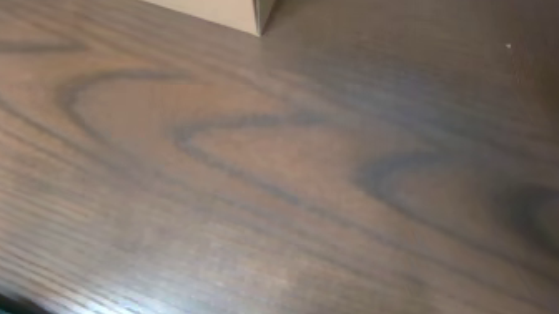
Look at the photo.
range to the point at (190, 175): 389 millimetres
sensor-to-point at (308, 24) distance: 417 millimetres
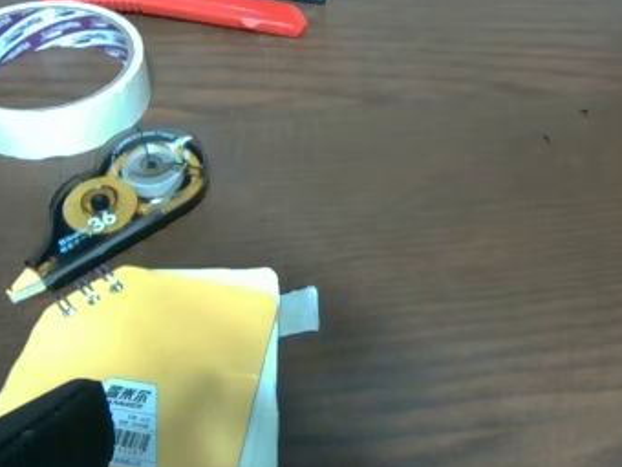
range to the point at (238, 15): 346 millimetres
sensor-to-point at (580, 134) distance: 313 millimetres
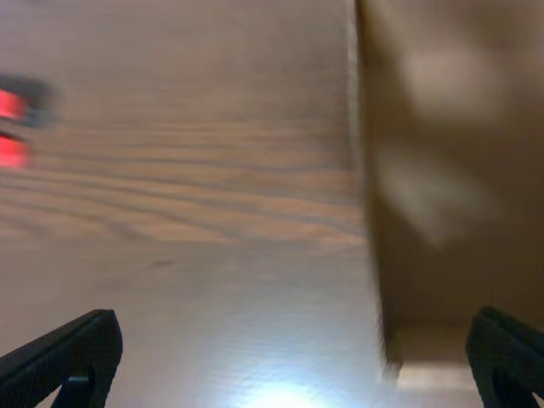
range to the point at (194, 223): 274 millimetres
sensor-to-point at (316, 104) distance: 264 millimetres
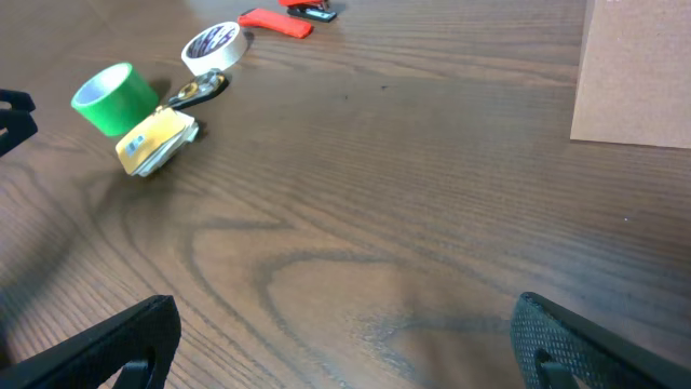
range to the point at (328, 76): 378 millimetres
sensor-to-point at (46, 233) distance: 378 millimetres
